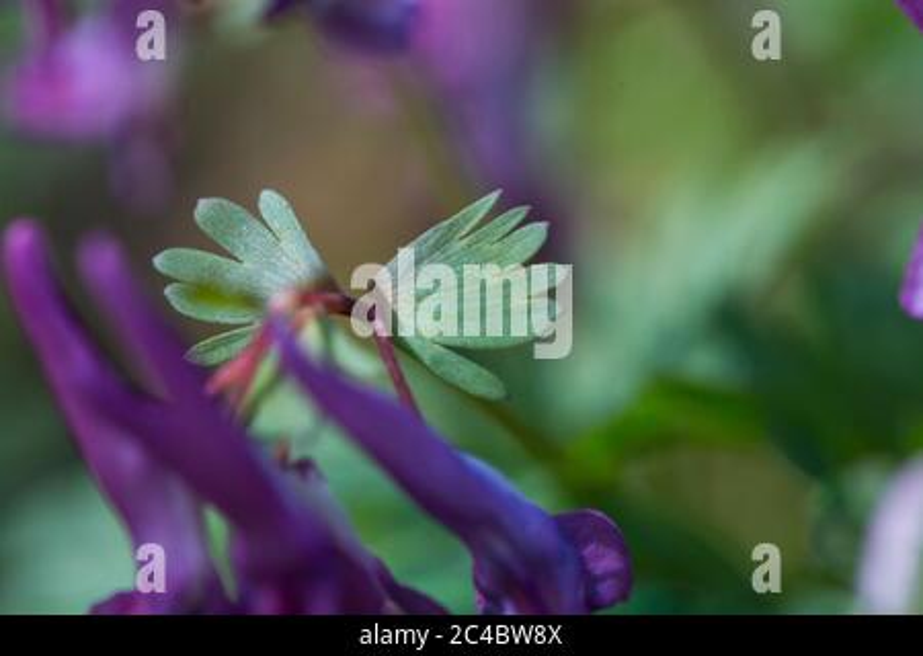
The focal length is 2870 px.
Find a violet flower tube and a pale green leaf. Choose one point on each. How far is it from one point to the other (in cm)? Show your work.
Violet flower tube: pixel (478, 505), depth ≈ 12.2 cm
Pale green leaf: pixel (247, 238), depth ≈ 12.7 cm
Difference across the image ≈ 1.5 cm
Depth difference = 12.7 - 12.2 = 0.5 cm
Distance = sqrt(difference across the image^2 + depth difference^2) = sqrt(1.5^2 + 0.5^2) = 1.6 cm
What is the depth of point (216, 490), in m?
0.12
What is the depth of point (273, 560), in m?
0.12
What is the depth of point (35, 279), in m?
0.12
